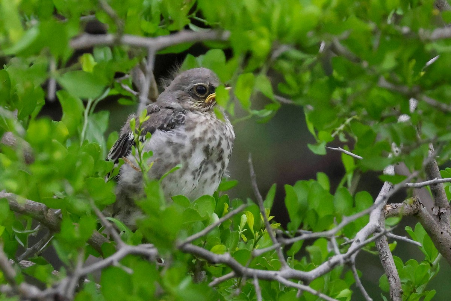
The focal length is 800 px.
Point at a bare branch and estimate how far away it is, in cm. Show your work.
Location: (149, 41)
Edges: (70, 42), (228, 35)
Size in the image = sqrt((228 - 70)**2 + (42 - 35)**2) = 158 px
True size ~ 8.6 cm
Distance = focal length * true size / size in the image = 800 * 8.6 / 158 = 43.5 cm
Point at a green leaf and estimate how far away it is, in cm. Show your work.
Location: (82, 84)
Edges: (58, 78), (103, 90)
Size in the image = sqrt((103 - 58)**2 + (90 - 78)**2) = 47 px
True size ~ 2.6 cm
Distance = focal length * true size / size in the image = 800 * 2.6 / 47 = 44.3 cm
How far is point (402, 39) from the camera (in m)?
0.429
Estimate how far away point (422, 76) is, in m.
0.439
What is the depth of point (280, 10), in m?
0.423
